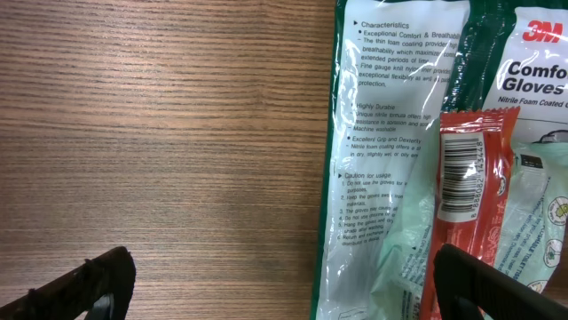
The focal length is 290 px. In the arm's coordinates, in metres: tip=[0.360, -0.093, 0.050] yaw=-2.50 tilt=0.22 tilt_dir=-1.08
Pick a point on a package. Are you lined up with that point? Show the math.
Package: at (397, 36)
Going straight down, the gripper lands at: (279, 197)
Gap right in the picture ≈ 0.049 m
Gap up in the picture ≈ 0.079 m
Picture right, in the arm's axes = (cos(yaw), sin(yaw)) = (cos(-2.50), sin(-2.50)) = (-0.801, -0.598)
Picture up, in the arm's axes = (-sin(yaw), cos(yaw)) = (0.598, -0.801)
Move = gap right * picture right + gap up * picture up = 0.049 * (-0.801, -0.598) + 0.079 * (0.598, -0.801) = (0.008, -0.093) m
Goal = tip + move = (0.360, -0.093) + (0.008, -0.093) = (0.368, -0.186) m
Length of the move = sqrt(0.008^2 + (-0.093)^2) = 0.093 m
Lined up (within 0.02 m)? 0.093 >= 0.02, so no
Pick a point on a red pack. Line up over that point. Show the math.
Red pack: at (476, 152)
Going straight down, the gripper lands at: (279, 197)
Gap right in the picture ≈ 0.066 m
Gap up in the picture ≈ 0.035 m
Picture right, in the arm's axes = (cos(yaw), sin(yaw)) = (cos(-2.50), sin(-2.50)) = (-0.801, -0.598)
Picture up, in the arm's axes = (-sin(yaw), cos(yaw)) = (0.598, -0.801)
Move = gap right * picture right + gap up * picture up = 0.066 * (-0.801, -0.598) + 0.035 * (0.598, -0.801) = (-0.032, -0.068) m
Goal = tip + move = (0.360, -0.093) + (-0.032, -0.068) = (0.328, -0.161) m
Length of the move = sqrt((-0.032)^2 + (-0.068)^2) = 0.075 m
Already lined up (within 0.02 m)? 0.075 >= 0.02, so no
